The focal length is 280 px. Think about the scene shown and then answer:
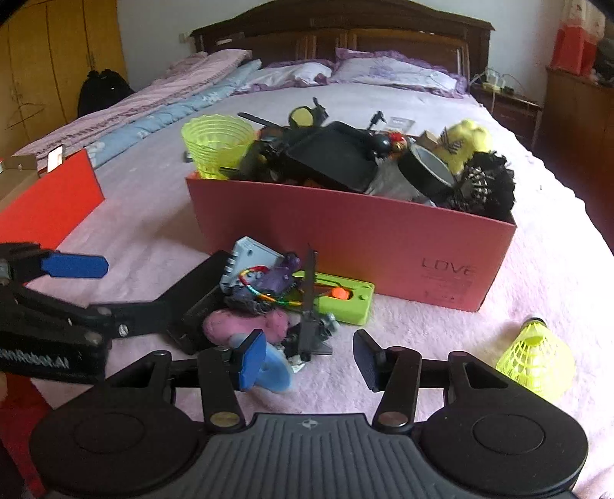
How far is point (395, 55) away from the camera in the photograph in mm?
1281

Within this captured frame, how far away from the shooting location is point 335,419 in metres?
0.06

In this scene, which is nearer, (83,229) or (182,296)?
(182,296)

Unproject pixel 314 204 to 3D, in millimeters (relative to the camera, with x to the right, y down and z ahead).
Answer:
(4, -47, 206)

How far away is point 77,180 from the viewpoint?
37.4 centimetres

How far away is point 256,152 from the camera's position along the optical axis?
22.2 centimetres

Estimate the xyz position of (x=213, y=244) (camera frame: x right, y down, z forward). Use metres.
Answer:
(-0.098, -0.025, 0.282)

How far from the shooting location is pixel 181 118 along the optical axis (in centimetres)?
102.5

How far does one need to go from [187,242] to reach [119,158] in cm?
65.1

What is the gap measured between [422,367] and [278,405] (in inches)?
4.81

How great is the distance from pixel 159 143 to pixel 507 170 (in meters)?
0.85

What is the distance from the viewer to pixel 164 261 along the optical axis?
29.3 cm

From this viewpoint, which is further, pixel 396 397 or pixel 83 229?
pixel 83 229

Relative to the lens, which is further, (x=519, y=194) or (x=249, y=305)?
(x=519, y=194)

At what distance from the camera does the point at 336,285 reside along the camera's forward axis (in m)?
0.23

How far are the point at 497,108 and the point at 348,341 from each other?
5.471 feet

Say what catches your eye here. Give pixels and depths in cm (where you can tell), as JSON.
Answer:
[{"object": "green toy", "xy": [342, 299], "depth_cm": 22.6}, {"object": "wooden headboard", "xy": [345, 35], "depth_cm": 133.3}, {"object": "pink cardboard box", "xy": [383, 246], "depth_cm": 21.0}, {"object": "red box lid", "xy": [50, 203]}, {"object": "black case", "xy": [199, 299]}, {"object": "yellow shuttlecock", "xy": [537, 359], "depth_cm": 16.8}]

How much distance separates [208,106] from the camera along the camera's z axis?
1.16m
